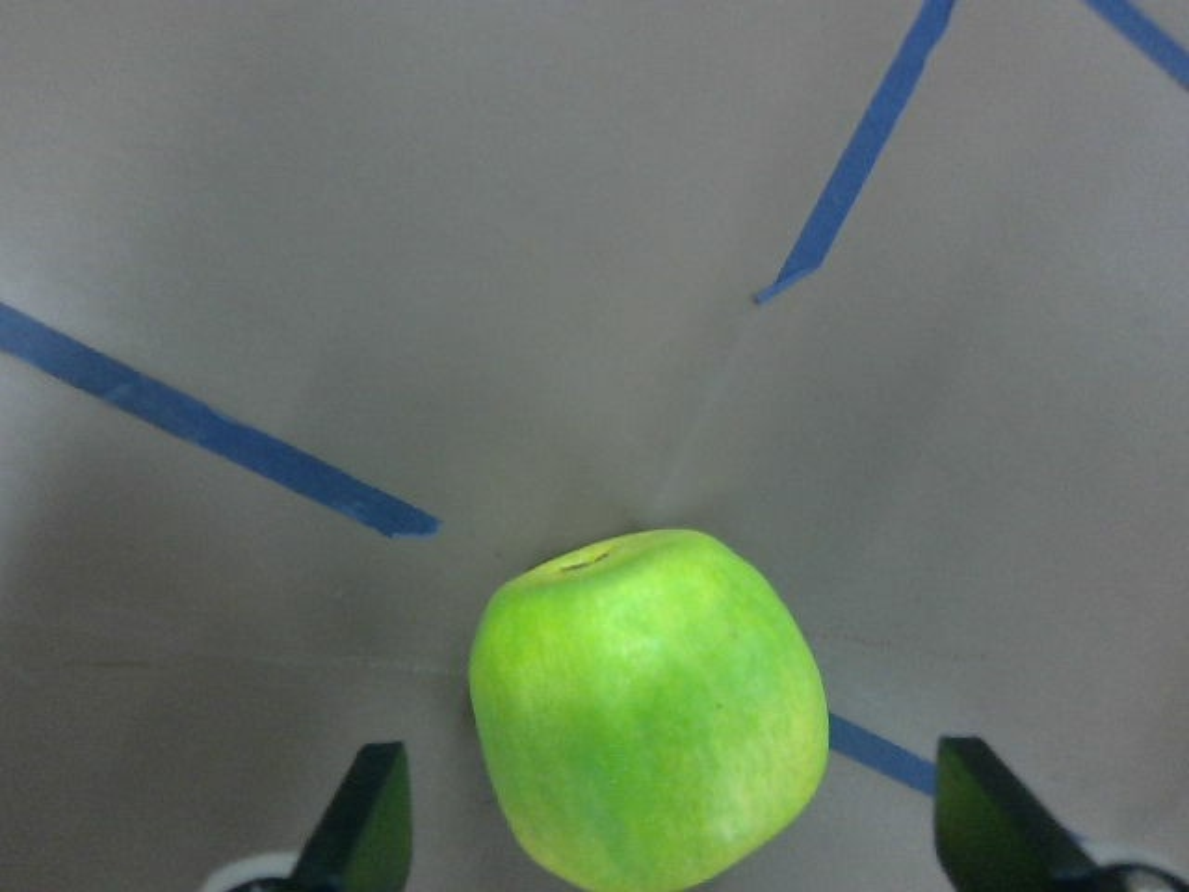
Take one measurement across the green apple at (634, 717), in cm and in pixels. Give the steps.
Actual span ≈ 7.7 cm
Opposite edges: (487, 770), (811, 654)
Span in the image = sqrt((811 - 487)^2 + (770 - 654)^2) = 344 px
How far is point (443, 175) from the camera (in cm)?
22.2
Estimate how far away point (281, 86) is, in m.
0.211
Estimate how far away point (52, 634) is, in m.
0.208
